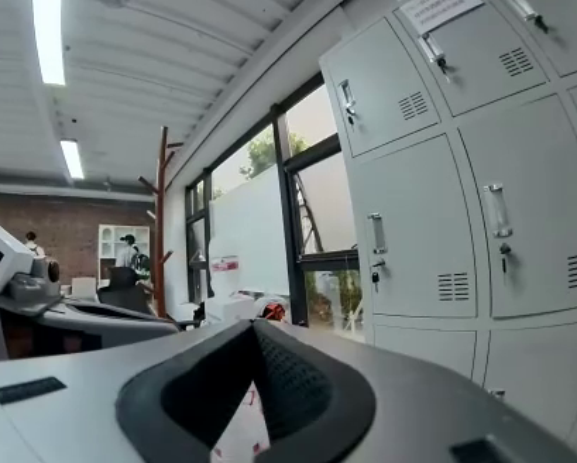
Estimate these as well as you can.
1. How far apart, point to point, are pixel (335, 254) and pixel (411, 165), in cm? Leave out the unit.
107.8
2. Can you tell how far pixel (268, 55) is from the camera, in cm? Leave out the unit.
136.5
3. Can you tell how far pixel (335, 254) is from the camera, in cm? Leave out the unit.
152.3
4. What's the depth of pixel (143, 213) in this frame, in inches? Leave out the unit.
146.1
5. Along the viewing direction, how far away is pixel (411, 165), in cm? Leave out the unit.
49.5
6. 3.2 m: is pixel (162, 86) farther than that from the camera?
nope
